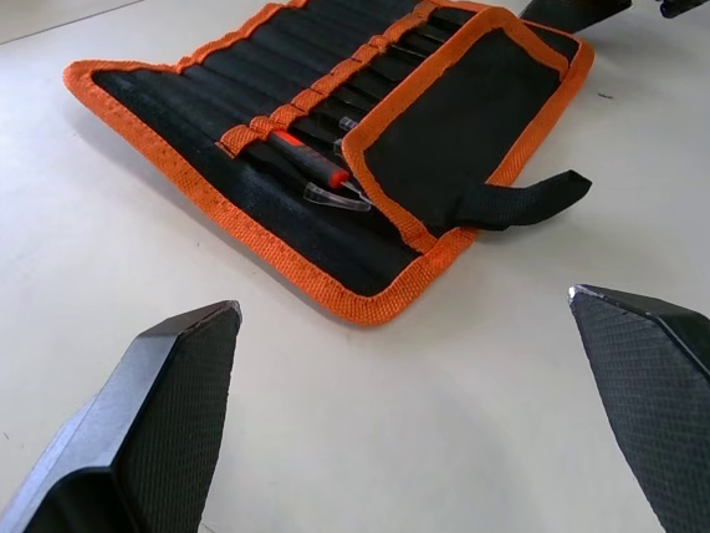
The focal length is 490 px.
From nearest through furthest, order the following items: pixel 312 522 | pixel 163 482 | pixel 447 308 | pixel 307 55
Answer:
pixel 163 482 < pixel 312 522 < pixel 447 308 < pixel 307 55

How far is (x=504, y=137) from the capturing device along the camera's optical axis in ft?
0.718

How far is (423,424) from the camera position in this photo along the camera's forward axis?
157 millimetres

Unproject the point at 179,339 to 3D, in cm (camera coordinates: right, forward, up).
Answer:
(-2.6, 7.4, -1.1)

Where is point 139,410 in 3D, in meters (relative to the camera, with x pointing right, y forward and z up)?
(-0.027, 0.062, -0.018)

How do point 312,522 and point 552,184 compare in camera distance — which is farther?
point 552,184

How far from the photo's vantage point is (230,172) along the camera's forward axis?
0.187m

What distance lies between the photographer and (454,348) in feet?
0.573

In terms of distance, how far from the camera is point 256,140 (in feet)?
0.648

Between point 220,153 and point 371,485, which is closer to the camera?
point 371,485

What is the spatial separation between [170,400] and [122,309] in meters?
0.121

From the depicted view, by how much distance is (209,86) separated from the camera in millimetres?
224

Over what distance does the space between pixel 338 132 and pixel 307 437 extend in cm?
12.7

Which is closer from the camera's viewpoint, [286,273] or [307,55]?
[286,273]

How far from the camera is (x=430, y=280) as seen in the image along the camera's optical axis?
6.83 inches

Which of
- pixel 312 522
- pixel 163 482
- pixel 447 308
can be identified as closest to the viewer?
pixel 163 482

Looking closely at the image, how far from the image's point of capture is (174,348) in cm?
7.2

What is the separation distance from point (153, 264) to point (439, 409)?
0.387 ft

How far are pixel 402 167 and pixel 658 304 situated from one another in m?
0.127

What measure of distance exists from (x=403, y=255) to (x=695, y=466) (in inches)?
4.66

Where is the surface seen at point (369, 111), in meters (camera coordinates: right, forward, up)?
(0.007, 0.217, 0.069)

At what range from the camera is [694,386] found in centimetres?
6.5

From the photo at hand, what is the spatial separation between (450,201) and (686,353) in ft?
0.427
